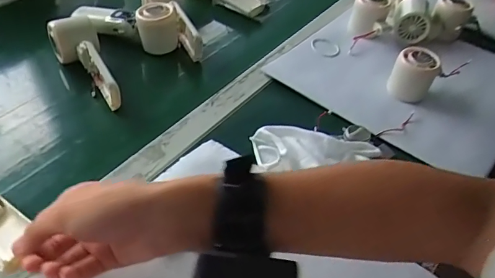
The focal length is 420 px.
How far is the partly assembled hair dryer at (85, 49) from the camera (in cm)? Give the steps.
Edge pixels: (73, 16), (111, 111)
Physical size ~ 13.7 cm
Size in pixels = sqrt((111 - 73)**2 + (111 - 16)**2) = 102 px
Depth = focal length * physical size / size in pixels = 420 * 13.7 / 102 = 56.4 cm
